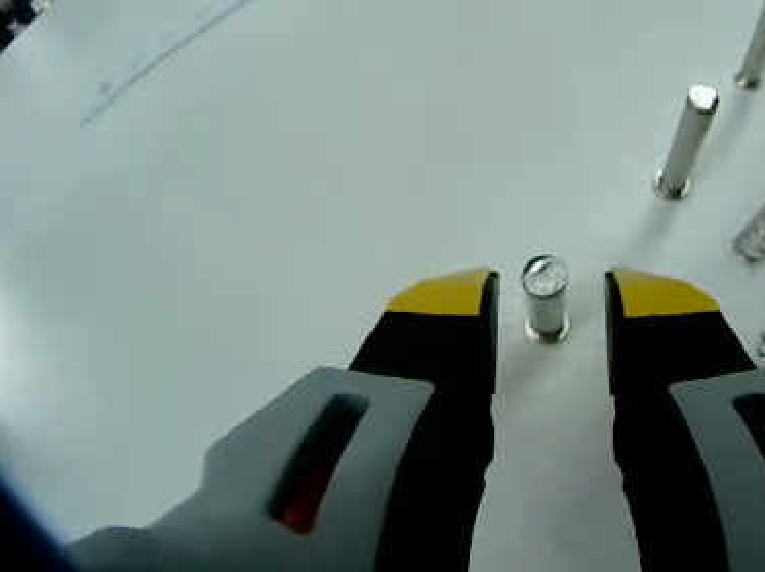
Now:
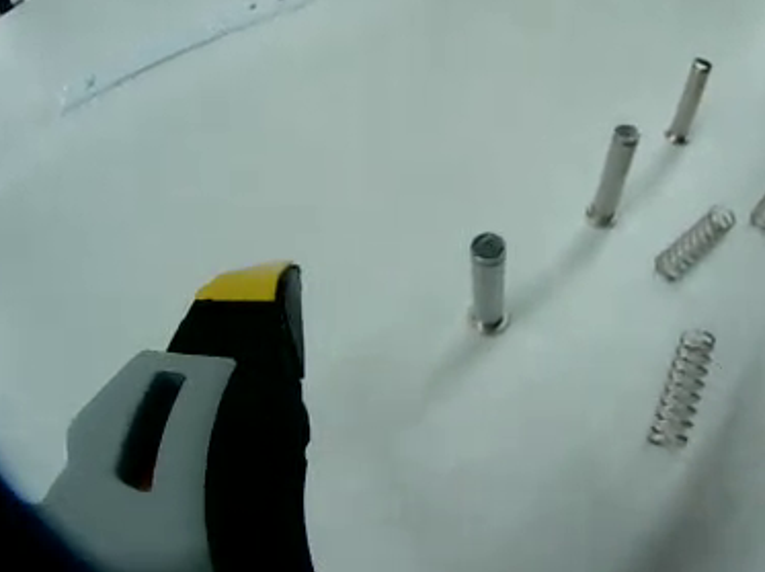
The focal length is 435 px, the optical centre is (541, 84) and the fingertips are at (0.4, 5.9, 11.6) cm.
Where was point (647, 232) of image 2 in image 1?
[722, 203]
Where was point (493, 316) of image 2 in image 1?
[552, 325]
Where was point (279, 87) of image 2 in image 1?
[301, 58]
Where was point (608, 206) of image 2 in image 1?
[679, 177]
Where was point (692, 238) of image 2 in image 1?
out of view
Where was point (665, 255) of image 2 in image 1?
[745, 234]
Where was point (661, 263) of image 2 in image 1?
[740, 244]
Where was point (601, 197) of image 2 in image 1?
[672, 168]
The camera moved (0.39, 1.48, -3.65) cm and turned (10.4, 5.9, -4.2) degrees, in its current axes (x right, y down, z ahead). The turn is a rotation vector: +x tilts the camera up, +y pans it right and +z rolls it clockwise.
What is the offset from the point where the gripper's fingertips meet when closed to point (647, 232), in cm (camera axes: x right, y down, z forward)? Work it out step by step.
Same point in image 1: (722, 203)
Lens distortion: large, but it has little effect on this depth
Without the rotation = (722, 203) rotated by (-10.4, -5.9, 4.2) degrees = (670, 299)
Disparity in y = 299 - 232 = 67 px
Pixels from centre = 299 - 84 = 215 px
Depth = (focal length · move down - pixels from centre · move ahead) / disparity = (435 · 1.48 - 215 · (-3.65)) / 67 = (643.8 - (-784.75)) / 67 = 1428.55 / 67 = 21.3 cm
Right of the camera ≈ 5.5 cm
Down from the camera ≈ 7.8 cm
Offset = (right, down, depth) - fingertips = (5.5, 7.8, 21.3) - (0.4, 5.9, 11.6) = (5.1, 1.9, 9.7) cm
Would closing now pinch that exact spot? no
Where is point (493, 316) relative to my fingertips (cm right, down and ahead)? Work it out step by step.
Same point in image 1: (552, 325)
Lens distortion: large, but it has little effect on this depth
Without the rotation = (552, 325) rotated by (-10.4, -5.9, 4.2) degrees = (482, 441)
Disparity in y = 441 - 316 = 125 px
Pixels from centre = 441 - 84 = 357 px
Depth = (focal length · move down - pixels from centre · move ahead) / disparity = (435 · 1.48 - 357 · (-3.65)) / 125 = (643.8 - (-1303.05)) / 125 = 1946.85 / 125 = 15.6 cm
Right of the camera ≈ -1.9 cm
Down from the camera ≈ 9.4 cm
Offset = (right, down, depth) - fingertips = (-1.9, 9.4, 15.6) - (0.4, 5.9, 11.6) = (-2.3, 3.5, 4.0) cm
Would closing now pinch that exact spot? no
